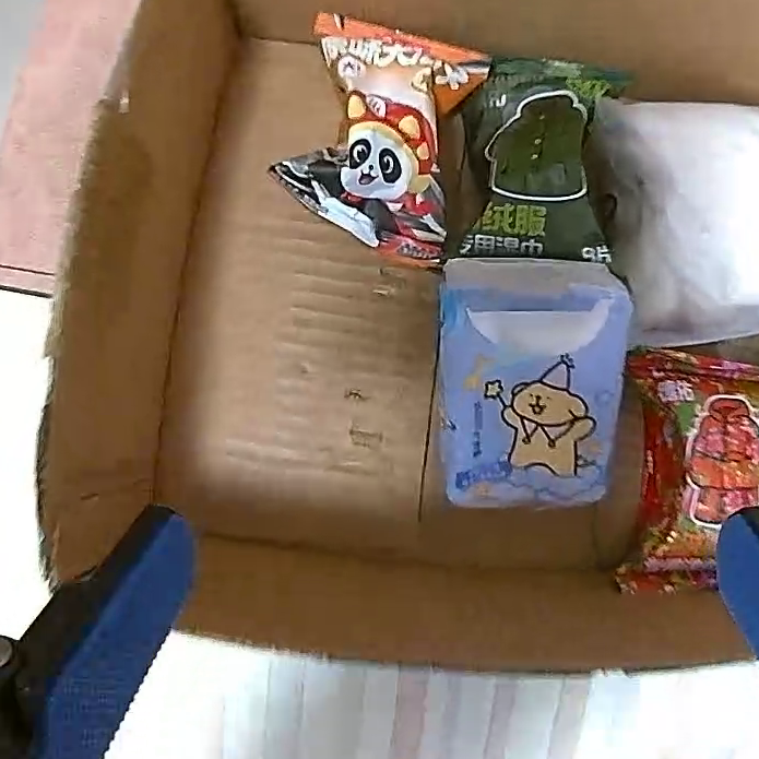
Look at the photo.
The estimated width of the blue packet @ column 530, row 377 is 7 centimetres.
Taking depth into account, the blue packet @ column 530, row 377 and the white bag @ column 706, row 185 are 11 centimetres apart.
Lengthwise, the blue packet @ column 530, row 377 comes in at around 10 centimetres.
